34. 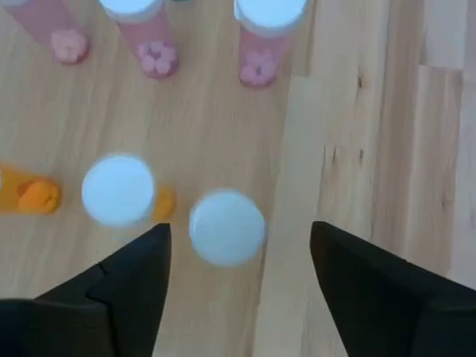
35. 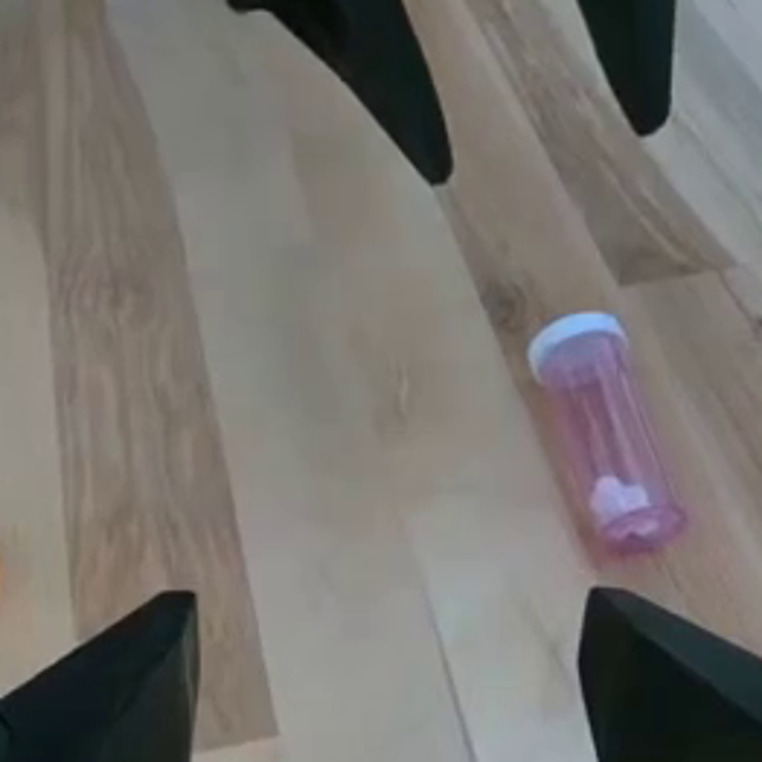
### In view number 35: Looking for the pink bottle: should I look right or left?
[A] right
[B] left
A

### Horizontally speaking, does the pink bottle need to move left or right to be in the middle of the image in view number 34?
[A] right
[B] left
A

